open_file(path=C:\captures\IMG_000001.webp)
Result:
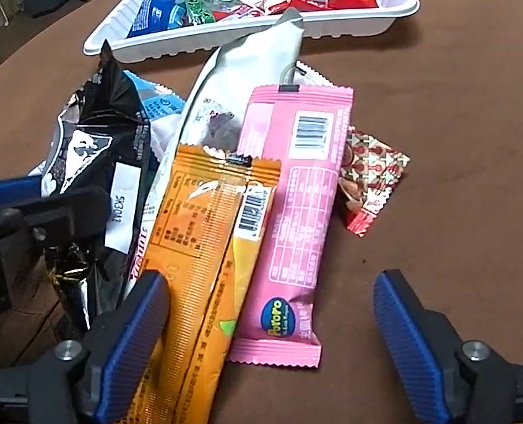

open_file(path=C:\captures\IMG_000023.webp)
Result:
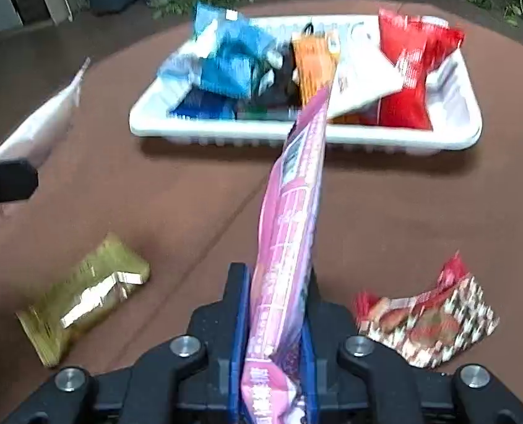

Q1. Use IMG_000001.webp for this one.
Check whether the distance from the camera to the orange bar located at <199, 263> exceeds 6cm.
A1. yes

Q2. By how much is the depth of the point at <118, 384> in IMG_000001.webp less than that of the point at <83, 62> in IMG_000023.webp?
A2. 178.5cm

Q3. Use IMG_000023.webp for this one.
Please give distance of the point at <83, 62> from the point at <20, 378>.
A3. 208.2cm

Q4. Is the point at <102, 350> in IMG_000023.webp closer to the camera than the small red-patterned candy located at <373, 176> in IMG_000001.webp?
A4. no

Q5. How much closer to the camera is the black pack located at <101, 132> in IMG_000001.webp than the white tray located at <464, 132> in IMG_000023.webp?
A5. 7.5cm

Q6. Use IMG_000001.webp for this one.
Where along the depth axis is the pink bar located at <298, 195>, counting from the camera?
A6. 14.6cm

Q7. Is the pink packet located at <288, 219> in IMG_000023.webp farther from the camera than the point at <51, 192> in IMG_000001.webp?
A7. no

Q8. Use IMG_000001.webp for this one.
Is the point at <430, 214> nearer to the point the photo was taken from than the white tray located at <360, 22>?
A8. yes

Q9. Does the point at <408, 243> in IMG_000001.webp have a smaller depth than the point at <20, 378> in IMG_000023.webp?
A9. yes

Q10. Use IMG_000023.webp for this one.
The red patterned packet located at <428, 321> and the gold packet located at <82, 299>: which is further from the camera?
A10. the gold packet

